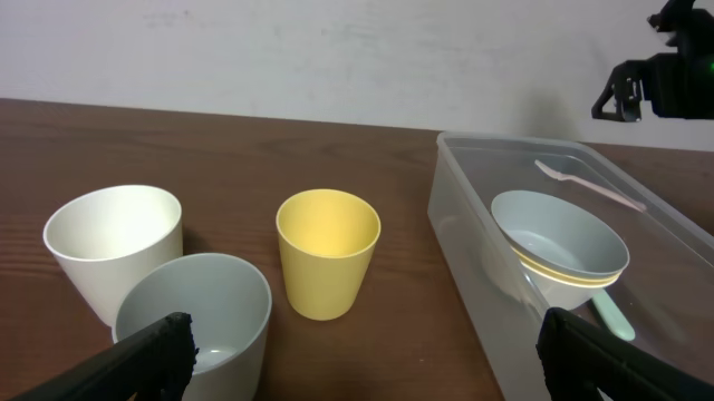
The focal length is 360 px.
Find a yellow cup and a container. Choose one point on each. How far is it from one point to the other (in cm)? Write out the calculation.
Yellow cup: at (328, 223), depth ~ 30.2 cm
Container: at (661, 293), depth ~ 30.9 cm
Gap in the image plane ~ 29.2 cm
Depth gap = 30.9 - 30.2 = 0.7 cm
Straight-line distance = sqrt(gap in the image plane**2 + depth gap**2) = sqrt(29.2**2 + 0.7**2) = 29.2 cm
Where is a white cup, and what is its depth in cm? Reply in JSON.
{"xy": [113, 232], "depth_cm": 26.6}
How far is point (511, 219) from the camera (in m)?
0.376
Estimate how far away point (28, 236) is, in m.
0.321
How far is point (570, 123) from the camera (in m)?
0.646
